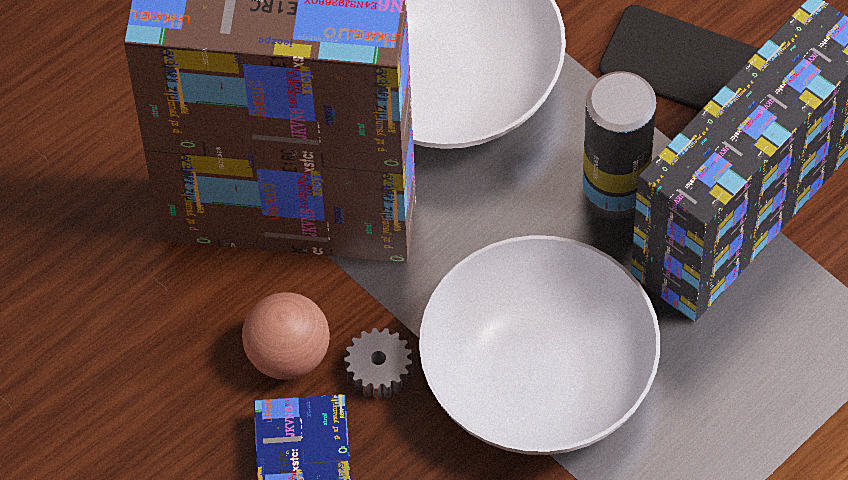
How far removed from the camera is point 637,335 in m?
2.595

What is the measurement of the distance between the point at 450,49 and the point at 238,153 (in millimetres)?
280

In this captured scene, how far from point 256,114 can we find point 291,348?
0.194 metres

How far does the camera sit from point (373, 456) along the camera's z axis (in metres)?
2.584

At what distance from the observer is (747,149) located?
8.262 ft

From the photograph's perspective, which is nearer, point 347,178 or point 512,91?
point 347,178

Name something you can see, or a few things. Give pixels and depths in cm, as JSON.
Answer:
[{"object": "phone", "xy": [674, 56], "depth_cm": 273.5}, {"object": "ball", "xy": [285, 335], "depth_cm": 256.3}]

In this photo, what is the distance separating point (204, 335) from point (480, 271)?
220 mm

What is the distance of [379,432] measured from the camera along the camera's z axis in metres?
2.593

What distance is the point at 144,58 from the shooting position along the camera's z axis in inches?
95.52

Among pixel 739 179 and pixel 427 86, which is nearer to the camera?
pixel 739 179

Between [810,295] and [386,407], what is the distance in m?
0.342

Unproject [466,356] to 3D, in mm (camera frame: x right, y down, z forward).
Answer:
(33, 89, 2610)

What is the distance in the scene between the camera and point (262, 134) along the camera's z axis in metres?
2.504

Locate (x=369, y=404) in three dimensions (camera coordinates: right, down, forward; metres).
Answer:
(-0.042, 0.126, 2.605)

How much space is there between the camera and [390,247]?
2640 millimetres

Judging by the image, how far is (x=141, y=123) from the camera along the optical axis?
2511mm
